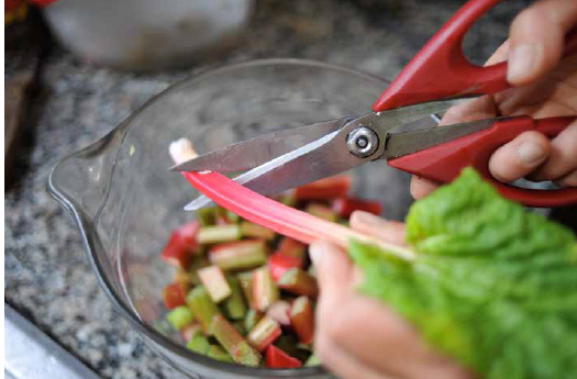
The z-distance from the camera to the green rhubarb stalk at (x=239, y=254) is 54.1 cm.
The direct distance between the green rhubarb stalk at (x=239, y=254) and the scissor blade at (x=297, y=168) works out to 10.9 cm.
The distance from the camera to the glass mixing bowl at (x=157, y=194) is 53.6 cm.
